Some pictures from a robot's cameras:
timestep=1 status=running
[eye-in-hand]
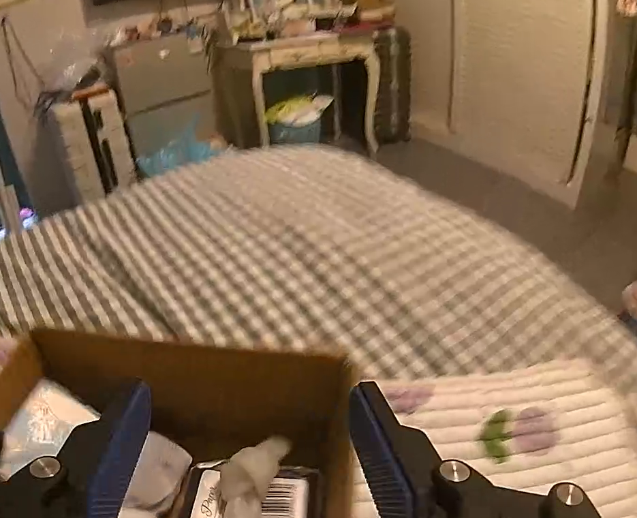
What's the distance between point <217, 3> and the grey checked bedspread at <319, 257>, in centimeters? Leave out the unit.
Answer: 192
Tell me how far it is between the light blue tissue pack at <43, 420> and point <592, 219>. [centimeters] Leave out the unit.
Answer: 216
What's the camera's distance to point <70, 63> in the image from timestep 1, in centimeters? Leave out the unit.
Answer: 133
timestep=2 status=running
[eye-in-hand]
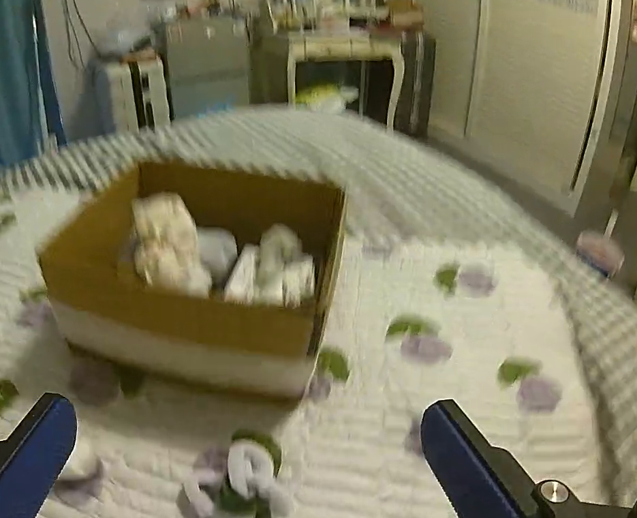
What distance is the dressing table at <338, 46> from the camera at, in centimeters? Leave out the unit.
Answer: 194
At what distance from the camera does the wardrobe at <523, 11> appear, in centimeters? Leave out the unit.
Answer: 174
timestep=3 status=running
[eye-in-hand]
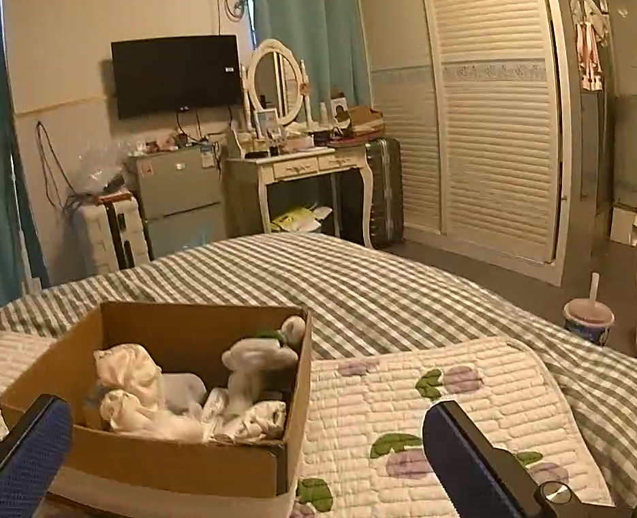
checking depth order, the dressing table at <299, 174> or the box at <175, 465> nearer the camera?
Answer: box
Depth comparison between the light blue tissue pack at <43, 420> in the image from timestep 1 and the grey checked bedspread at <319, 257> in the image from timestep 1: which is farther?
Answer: grey checked bedspread
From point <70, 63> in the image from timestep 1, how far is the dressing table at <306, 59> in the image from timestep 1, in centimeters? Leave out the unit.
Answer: 104
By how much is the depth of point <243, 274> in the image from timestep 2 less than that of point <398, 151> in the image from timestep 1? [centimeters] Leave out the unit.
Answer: 191
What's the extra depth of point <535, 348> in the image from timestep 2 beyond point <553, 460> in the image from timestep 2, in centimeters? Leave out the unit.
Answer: 9
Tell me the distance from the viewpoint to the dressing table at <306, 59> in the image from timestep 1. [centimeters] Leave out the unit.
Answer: 179
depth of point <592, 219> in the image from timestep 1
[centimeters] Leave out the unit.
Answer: 172
